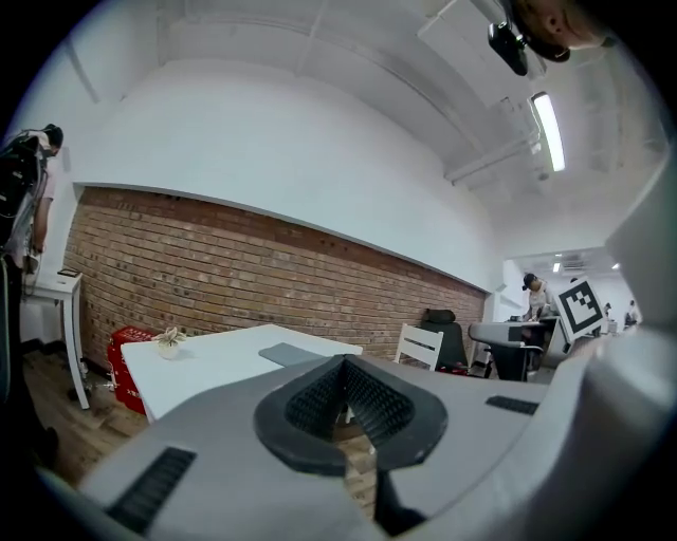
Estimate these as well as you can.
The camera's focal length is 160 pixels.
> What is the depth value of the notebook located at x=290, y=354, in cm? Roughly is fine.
57 centimeters.
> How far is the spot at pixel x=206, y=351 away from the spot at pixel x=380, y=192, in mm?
1468 millimeters.
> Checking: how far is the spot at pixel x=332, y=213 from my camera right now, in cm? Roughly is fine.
104 centimeters.
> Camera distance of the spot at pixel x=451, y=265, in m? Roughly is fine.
1.62 meters.
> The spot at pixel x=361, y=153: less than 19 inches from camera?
Nope.
